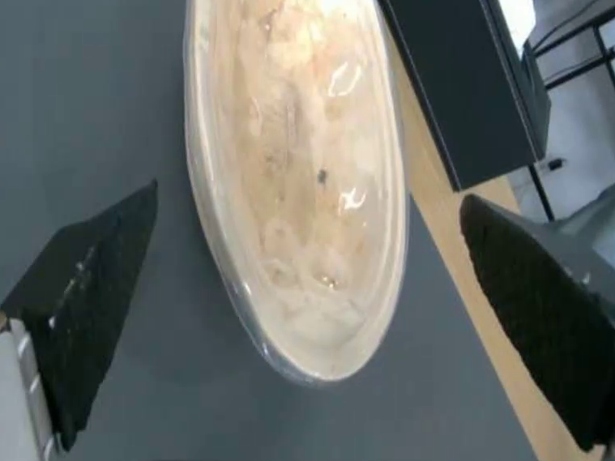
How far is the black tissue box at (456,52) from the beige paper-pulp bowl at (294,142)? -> 9.4 in
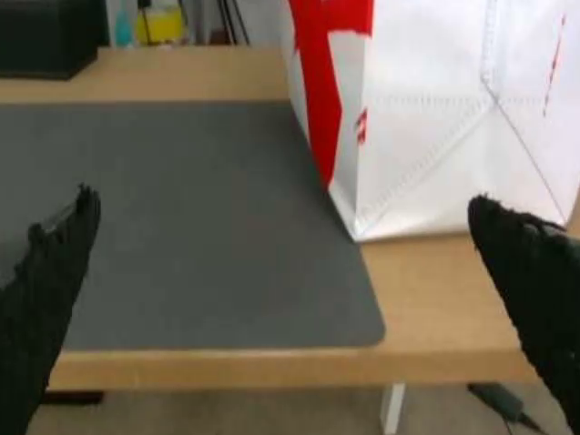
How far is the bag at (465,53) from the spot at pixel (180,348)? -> 10.6 in
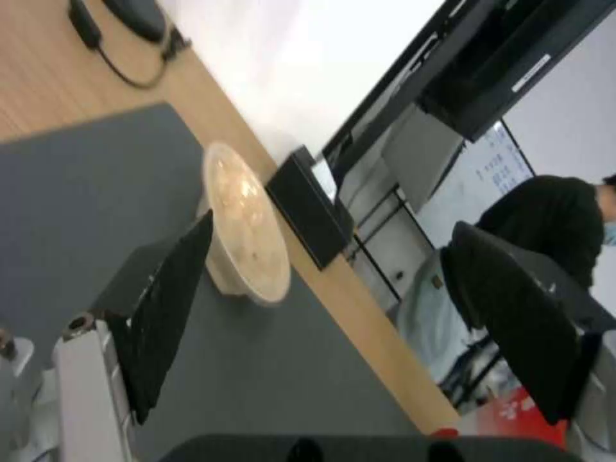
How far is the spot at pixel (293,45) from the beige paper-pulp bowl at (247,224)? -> 17.3 in
